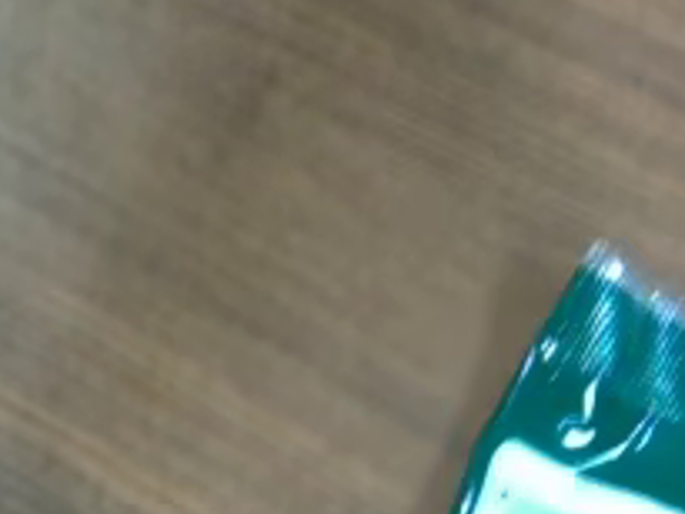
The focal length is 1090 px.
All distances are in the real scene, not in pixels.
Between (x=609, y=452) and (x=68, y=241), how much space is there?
0.125 m

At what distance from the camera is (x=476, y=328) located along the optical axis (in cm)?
24.6

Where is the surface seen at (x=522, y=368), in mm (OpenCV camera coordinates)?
(38, 24, 246)

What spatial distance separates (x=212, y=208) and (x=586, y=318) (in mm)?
86

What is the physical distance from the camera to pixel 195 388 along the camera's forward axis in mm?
230

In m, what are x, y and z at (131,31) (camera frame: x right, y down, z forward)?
(-0.047, -0.050, 0.235)

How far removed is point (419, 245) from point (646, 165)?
57 mm

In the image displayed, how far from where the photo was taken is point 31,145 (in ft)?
0.744

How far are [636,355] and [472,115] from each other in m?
0.064

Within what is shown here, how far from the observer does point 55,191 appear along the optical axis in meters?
0.227

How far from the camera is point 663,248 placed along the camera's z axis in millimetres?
259

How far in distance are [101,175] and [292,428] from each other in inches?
2.69

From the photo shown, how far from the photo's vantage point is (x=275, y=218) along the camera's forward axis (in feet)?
0.781

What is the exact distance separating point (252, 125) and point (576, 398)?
0.303ft

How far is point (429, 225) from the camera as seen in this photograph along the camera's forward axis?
24.6 cm

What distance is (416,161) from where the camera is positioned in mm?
247

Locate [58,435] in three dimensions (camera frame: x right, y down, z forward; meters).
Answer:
(-0.060, 0.037, 0.222)

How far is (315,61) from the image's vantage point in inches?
9.60
